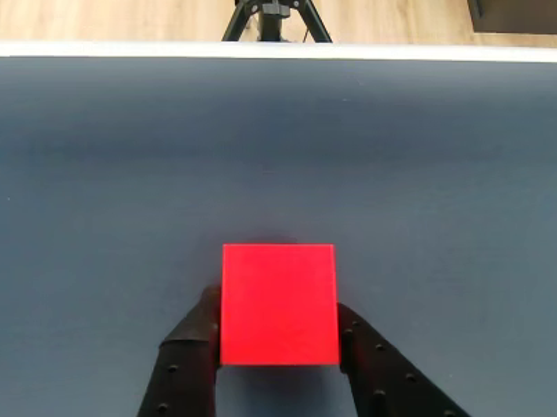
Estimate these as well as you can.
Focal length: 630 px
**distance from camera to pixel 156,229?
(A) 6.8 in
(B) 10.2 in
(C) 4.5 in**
A

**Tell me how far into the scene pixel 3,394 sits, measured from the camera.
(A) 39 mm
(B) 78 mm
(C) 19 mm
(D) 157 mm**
D

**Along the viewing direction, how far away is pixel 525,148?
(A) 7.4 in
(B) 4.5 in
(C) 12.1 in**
A

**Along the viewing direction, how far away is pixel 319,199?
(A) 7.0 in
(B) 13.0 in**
A

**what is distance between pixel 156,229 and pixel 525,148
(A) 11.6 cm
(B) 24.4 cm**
A

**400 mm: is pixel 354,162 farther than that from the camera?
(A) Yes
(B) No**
B

